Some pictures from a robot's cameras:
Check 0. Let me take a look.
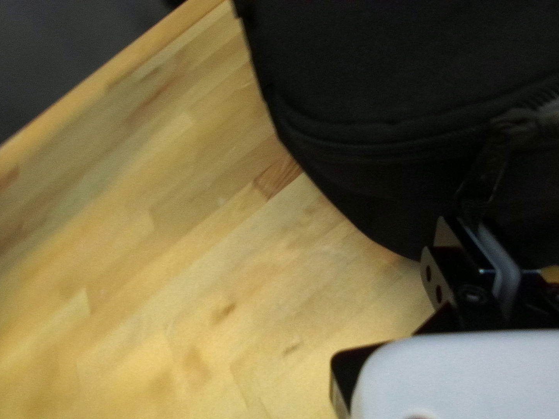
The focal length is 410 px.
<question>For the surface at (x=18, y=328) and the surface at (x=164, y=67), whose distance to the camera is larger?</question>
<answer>The surface at (x=164, y=67)</answer>
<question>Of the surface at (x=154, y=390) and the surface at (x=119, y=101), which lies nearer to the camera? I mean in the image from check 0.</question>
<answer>The surface at (x=154, y=390)</answer>
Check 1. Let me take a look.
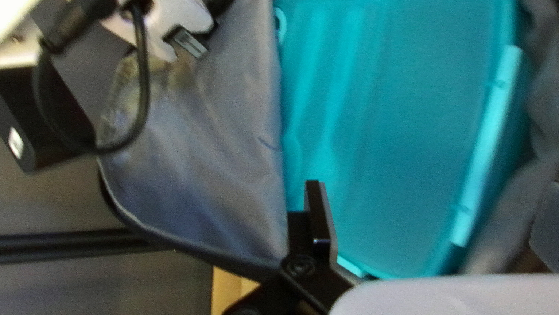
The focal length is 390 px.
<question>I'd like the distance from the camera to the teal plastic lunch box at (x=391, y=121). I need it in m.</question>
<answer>Approximately 0.237 metres</answer>
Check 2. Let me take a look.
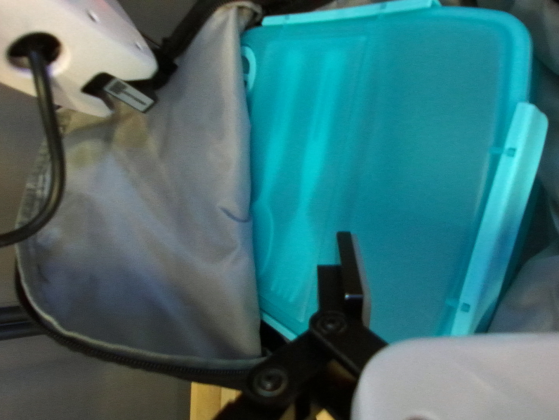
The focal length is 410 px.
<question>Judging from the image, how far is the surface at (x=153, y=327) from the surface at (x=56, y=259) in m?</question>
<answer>Approximately 0.073 metres</answer>
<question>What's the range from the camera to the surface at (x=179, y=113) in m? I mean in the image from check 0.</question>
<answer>Approximately 0.422 metres</answer>
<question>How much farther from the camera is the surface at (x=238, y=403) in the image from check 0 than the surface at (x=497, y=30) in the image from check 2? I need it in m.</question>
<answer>0.070 metres</answer>
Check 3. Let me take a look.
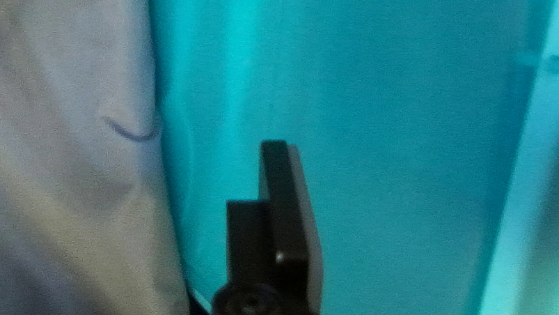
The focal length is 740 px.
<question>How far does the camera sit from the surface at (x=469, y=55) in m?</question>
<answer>Approximately 0.160 metres</answer>
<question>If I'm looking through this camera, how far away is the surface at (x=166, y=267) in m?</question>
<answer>Approximately 0.267 metres</answer>
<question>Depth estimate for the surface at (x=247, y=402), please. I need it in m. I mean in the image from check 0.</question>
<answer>Approximately 0.229 metres</answer>
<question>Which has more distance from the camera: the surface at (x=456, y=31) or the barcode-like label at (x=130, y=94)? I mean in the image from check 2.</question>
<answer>The barcode-like label at (x=130, y=94)</answer>
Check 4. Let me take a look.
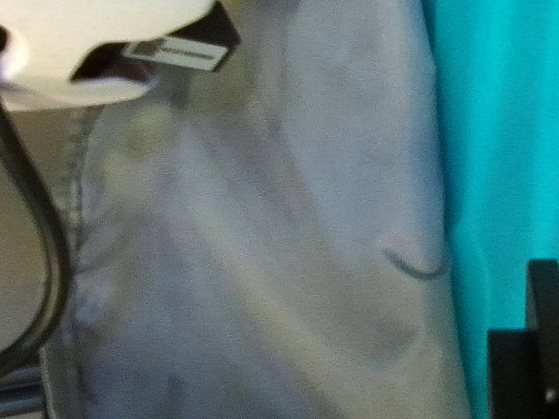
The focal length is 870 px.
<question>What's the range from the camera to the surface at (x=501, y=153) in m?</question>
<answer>Approximately 0.231 metres</answer>
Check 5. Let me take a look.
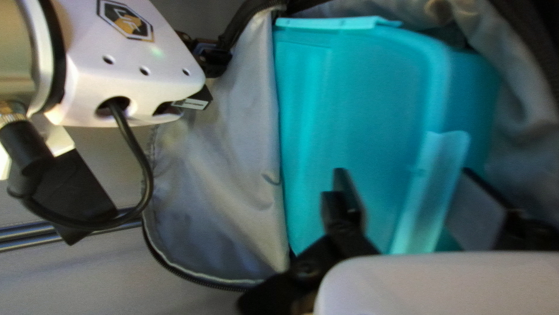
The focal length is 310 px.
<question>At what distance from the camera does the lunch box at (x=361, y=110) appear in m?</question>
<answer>Approximately 0.176 metres</answer>
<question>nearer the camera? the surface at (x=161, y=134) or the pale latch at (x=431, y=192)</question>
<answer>The pale latch at (x=431, y=192)</answer>
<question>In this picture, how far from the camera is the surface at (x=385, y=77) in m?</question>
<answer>Approximately 0.156 metres</answer>
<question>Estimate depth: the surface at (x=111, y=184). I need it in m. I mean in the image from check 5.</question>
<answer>Approximately 0.601 metres</answer>
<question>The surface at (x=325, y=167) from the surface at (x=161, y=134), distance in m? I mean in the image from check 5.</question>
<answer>Approximately 0.192 metres</answer>
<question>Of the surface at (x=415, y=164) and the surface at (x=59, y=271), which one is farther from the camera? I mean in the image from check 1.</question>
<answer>The surface at (x=59, y=271)</answer>
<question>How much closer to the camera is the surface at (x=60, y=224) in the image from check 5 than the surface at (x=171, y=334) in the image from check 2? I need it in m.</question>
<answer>0.065 metres</answer>
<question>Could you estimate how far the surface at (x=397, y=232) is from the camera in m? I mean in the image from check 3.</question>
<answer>Approximately 0.187 metres</answer>
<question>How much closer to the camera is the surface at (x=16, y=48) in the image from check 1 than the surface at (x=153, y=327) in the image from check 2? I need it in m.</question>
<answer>0.040 metres</answer>
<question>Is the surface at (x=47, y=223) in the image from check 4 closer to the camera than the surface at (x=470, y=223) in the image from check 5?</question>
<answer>No</answer>
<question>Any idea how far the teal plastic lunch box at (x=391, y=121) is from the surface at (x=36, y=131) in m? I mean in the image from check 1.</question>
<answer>Approximately 0.208 metres</answer>
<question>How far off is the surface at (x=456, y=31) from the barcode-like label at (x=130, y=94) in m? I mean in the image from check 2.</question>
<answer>Approximately 0.169 metres</answer>
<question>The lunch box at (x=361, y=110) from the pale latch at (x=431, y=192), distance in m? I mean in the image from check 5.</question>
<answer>Approximately 0.060 metres</answer>
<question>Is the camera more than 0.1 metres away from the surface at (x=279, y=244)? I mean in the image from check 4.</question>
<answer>Yes</answer>
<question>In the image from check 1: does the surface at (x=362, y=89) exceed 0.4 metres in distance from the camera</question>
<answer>No</answer>
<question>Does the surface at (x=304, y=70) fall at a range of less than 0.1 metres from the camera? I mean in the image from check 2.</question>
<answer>No</answer>
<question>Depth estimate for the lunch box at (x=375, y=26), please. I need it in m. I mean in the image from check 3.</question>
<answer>Approximately 0.180 metres</answer>
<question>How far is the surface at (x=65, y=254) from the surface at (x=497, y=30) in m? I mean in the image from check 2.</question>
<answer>Approximately 0.264 metres</answer>
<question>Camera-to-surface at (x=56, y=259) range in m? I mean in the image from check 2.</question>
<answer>Approximately 0.254 metres</answer>
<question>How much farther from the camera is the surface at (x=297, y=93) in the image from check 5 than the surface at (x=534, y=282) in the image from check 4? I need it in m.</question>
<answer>0.105 metres</answer>
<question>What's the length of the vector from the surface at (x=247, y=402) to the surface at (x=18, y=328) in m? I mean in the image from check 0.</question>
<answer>Approximately 0.237 metres</answer>
